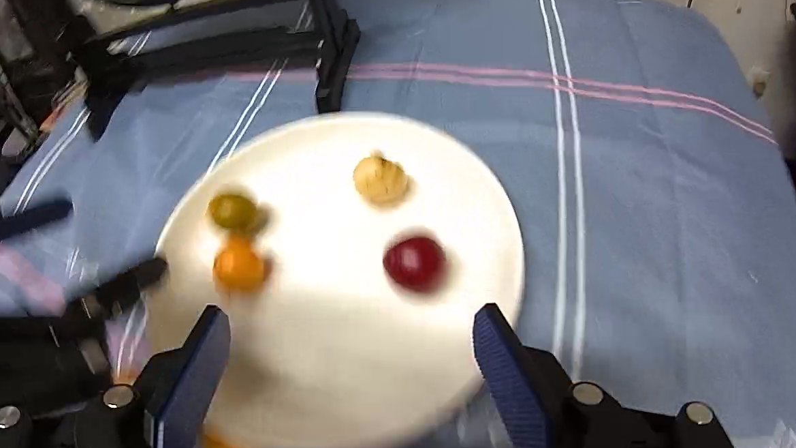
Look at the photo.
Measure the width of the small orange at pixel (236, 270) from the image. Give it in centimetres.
3.6 cm
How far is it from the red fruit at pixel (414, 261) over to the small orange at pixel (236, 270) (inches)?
4.7 in
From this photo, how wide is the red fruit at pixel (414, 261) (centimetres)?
3.6 cm
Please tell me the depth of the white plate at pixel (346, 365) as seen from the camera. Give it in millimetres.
243 mm
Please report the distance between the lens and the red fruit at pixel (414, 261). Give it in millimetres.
242 mm
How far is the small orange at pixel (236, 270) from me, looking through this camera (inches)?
10.8 in
